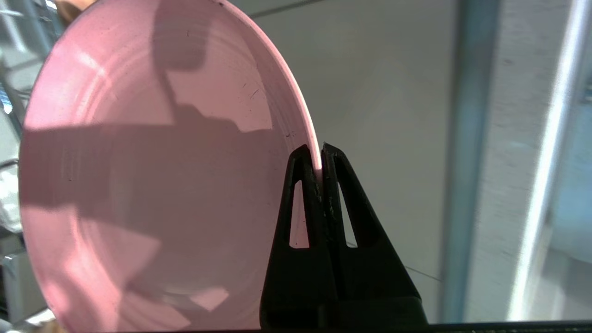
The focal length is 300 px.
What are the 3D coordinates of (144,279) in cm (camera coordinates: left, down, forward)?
(10.2, 7.3, 20.1)

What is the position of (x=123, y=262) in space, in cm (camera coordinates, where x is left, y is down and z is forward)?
(11.8, 6.2, 20.4)

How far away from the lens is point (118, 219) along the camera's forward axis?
0.206 metres

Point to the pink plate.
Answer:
[152, 175]

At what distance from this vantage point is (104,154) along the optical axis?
20.0 centimetres

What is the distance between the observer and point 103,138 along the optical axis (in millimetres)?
197

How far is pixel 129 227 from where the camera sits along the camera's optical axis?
0.206m

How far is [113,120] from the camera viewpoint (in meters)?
0.194

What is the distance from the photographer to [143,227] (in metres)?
0.204

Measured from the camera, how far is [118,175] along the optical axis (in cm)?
20.3

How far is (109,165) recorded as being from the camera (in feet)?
0.662
